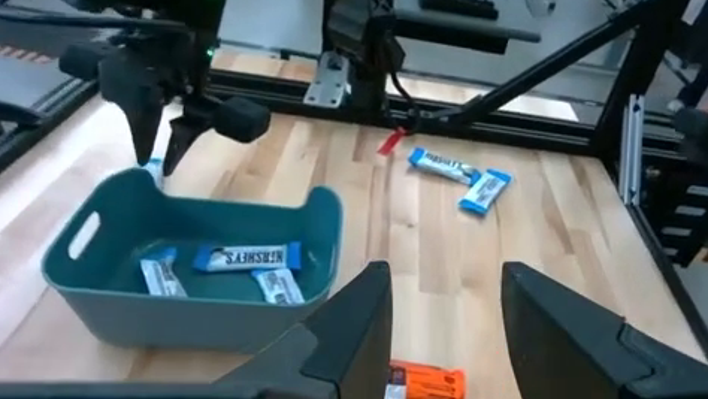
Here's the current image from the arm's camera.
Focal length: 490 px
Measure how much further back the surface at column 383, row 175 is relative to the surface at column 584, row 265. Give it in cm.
9.9
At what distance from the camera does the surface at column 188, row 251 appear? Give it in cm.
46.7
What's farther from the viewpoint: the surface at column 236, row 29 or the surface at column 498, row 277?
surface at column 236, row 29
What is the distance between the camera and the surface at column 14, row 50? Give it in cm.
260.0
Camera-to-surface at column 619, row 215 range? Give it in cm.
58.0
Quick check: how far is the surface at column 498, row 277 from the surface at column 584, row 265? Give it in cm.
10.8
